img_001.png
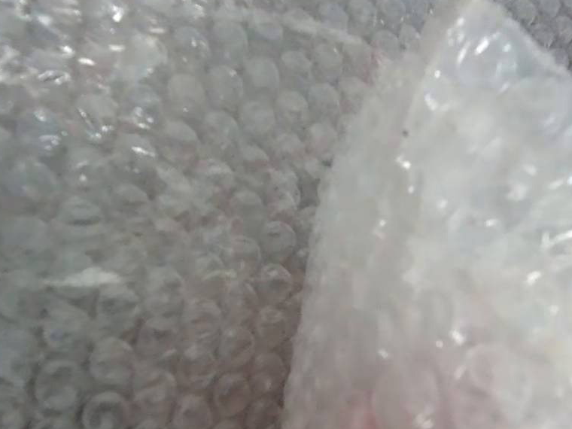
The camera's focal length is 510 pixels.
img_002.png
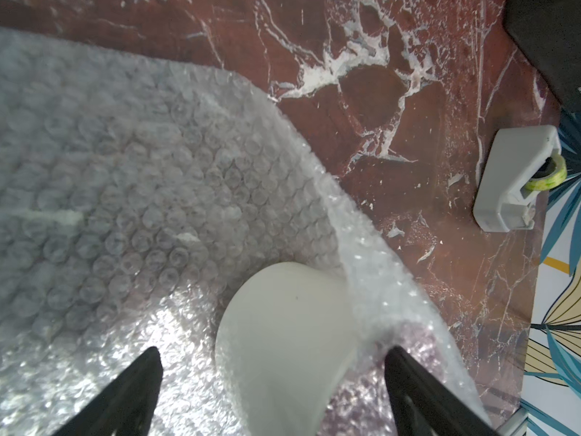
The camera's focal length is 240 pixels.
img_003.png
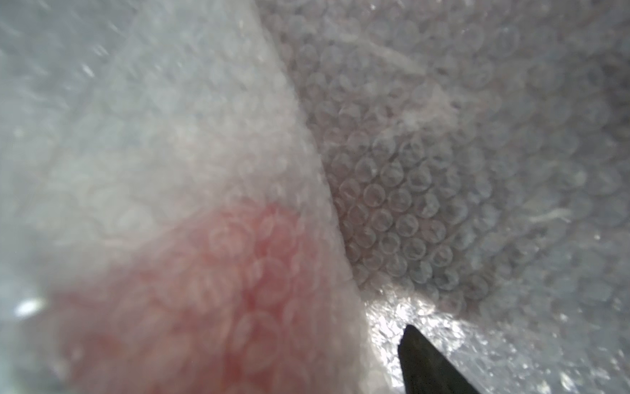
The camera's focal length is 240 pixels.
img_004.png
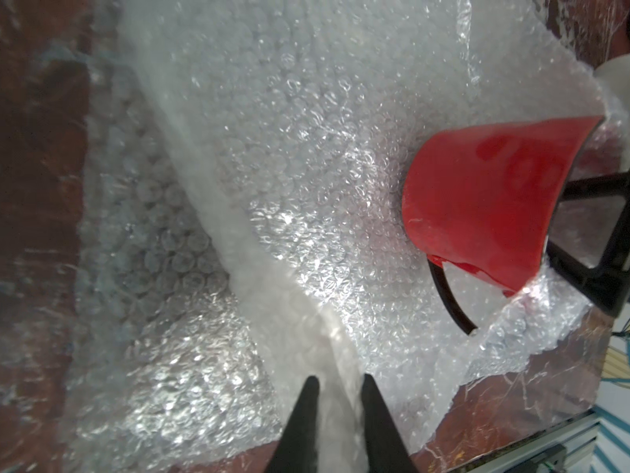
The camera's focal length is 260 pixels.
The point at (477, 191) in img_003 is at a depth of 9.7 cm.
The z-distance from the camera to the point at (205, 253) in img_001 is 12.8 cm.
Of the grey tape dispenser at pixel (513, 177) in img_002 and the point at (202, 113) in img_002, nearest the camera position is the point at (202, 113) in img_002.
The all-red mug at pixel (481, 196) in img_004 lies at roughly 12.0 cm from the camera.
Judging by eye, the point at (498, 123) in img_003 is 9.0 cm from the camera.
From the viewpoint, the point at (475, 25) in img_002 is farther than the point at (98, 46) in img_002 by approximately 18.0 cm.
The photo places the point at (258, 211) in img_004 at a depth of 13.5 cm.
